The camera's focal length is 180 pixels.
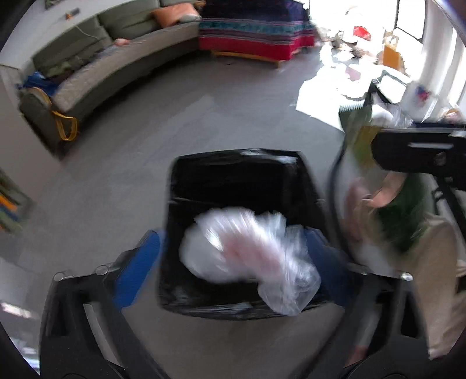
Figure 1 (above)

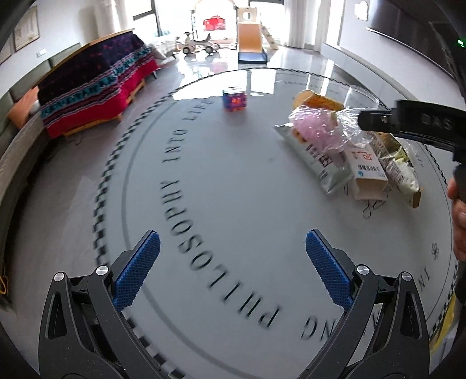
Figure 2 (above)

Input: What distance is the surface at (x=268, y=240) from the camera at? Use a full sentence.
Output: Relative to the camera, the surface at (x=268, y=240) sits at a depth of 7.1 inches.
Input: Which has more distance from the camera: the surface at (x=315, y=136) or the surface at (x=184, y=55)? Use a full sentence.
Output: Of the surface at (x=184, y=55) and the surface at (x=315, y=136), the camera is farther from the surface at (x=184, y=55).
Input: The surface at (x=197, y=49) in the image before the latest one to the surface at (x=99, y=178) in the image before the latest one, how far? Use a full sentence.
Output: As the crow flies, the surface at (x=197, y=49) in the image before the latest one to the surface at (x=99, y=178) in the image before the latest one is 57.3 inches.
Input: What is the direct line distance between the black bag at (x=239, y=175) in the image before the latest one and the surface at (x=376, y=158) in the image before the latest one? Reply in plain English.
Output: Straight-line distance, the black bag at (x=239, y=175) in the image before the latest one to the surface at (x=376, y=158) in the image before the latest one: 13.8 inches.
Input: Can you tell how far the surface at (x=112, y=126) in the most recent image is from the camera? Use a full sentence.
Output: Relative to the camera, the surface at (x=112, y=126) in the most recent image sits at a depth of 42.8 inches.
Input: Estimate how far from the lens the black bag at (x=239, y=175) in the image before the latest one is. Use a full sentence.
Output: The camera is separated from the black bag at (x=239, y=175) in the image before the latest one by 16.1 inches.
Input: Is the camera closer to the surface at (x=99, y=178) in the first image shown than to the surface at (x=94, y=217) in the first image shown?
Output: nope
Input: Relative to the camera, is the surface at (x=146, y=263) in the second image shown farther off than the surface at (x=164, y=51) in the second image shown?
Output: nope
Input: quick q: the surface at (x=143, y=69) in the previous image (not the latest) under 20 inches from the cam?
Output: nope
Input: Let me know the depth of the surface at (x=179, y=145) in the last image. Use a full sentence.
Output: From where the picture was taken, the surface at (x=179, y=145) in the last image is about 10.7 inches away.
